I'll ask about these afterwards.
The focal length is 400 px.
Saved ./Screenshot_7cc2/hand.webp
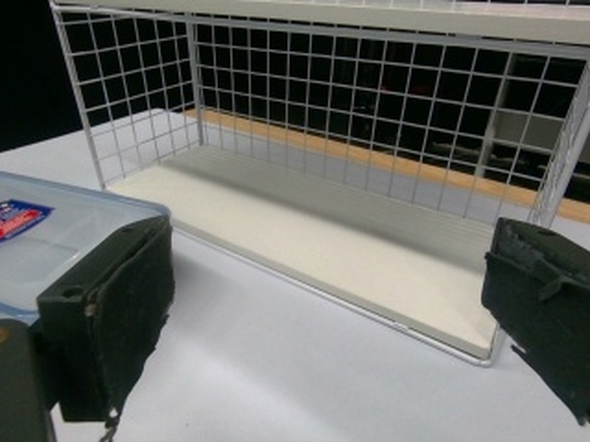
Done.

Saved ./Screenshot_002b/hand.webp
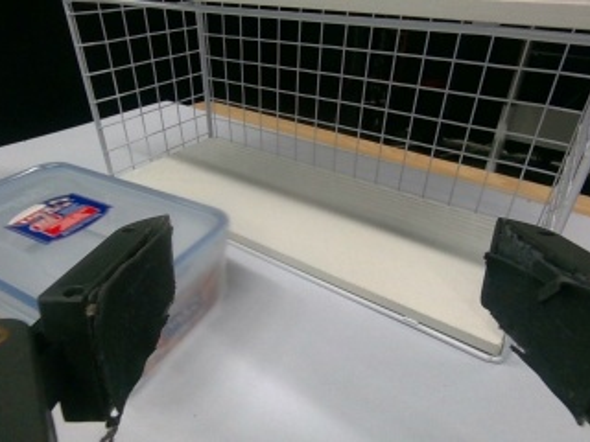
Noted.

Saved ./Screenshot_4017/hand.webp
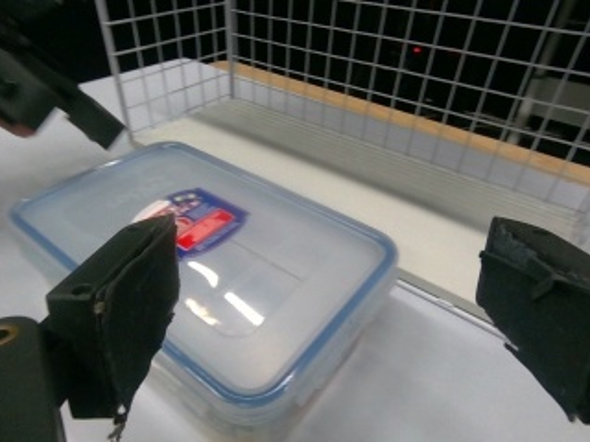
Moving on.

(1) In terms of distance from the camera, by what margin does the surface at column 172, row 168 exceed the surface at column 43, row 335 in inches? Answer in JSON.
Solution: {"value_in": 7.8}
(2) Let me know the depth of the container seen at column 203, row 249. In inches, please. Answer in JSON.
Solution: {"value_in": 7.8}
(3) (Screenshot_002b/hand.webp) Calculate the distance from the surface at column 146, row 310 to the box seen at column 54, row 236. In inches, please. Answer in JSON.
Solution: {"value_in": 7.9}
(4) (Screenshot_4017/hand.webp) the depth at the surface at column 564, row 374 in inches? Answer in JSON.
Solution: {"value_in": 2.9}
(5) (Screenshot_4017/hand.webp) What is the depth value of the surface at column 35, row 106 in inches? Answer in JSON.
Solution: {"value_in": 7.9}
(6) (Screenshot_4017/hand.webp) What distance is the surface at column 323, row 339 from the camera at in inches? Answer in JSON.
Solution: {"value_in": 6.3}
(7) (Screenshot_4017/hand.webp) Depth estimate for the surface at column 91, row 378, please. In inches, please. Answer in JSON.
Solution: {"value_in": 2.6}
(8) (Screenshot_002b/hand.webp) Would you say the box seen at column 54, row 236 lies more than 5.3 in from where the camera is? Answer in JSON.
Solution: {"value": true}
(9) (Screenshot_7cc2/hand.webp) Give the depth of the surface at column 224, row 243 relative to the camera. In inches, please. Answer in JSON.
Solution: {"value_in": 13.9}
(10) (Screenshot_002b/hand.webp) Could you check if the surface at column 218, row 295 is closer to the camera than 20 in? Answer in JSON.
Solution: {"value": true}
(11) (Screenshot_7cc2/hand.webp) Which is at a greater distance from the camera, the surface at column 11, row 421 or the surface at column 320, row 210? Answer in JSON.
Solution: {"value": "surface at column 320, row 210"}
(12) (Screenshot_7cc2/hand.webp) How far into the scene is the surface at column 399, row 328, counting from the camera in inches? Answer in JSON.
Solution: {"value_in": 11.0}
